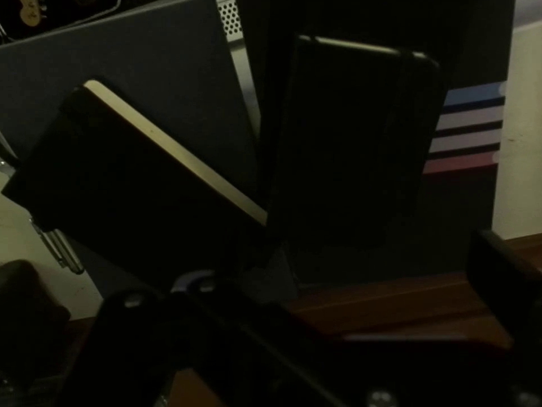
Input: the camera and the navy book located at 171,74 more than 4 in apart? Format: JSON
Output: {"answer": true}
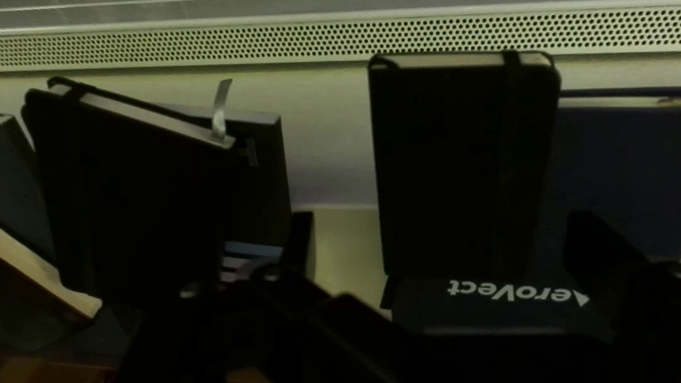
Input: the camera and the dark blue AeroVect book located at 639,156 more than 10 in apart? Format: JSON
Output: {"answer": false}
